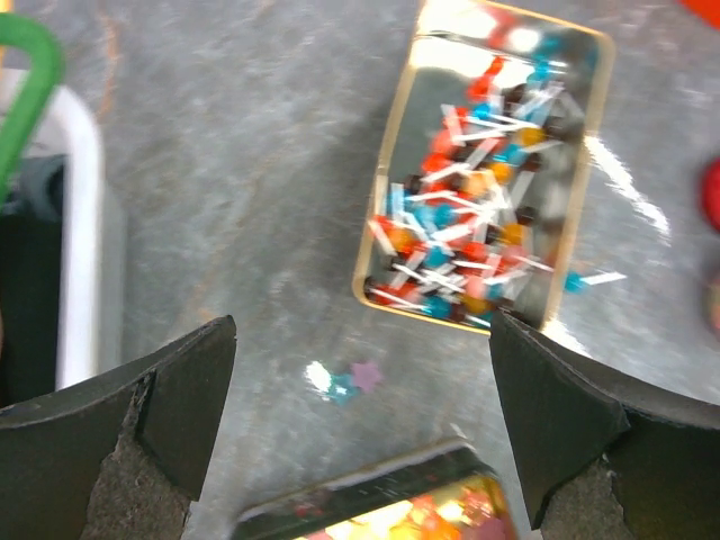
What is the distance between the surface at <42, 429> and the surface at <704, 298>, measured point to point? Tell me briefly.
Estimated: 37.6cm.
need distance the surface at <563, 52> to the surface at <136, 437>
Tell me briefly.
Around 31.8cm.
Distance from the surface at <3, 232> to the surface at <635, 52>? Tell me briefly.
roughly 40.6cm
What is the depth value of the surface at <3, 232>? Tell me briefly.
Somewhere near 20.8cm.
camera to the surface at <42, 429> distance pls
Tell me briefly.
6.1cm, roughly.
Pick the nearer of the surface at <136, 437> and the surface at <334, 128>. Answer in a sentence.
The surface at <136, 437> sits closer.
